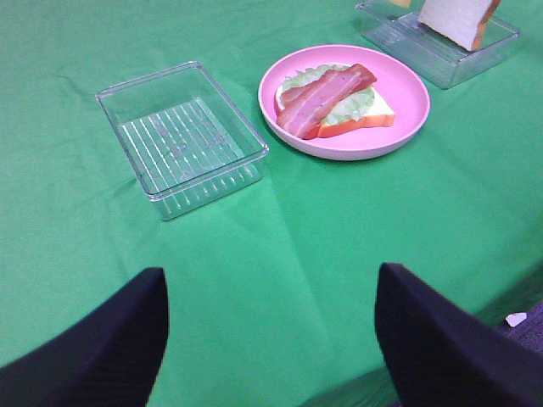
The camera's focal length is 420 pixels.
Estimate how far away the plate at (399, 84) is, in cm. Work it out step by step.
Real span ≈ 20.8 cm
Opposite edges: (259, 102), (429, 102)
Apparent span = 429 - 259 = 170 px
Distance = focal length × real span / apparent span = 420 × 20.8 / 170 = 51.4 cm
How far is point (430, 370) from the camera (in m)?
0.087
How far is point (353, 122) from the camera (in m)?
0.505
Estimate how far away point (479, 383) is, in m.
0.068
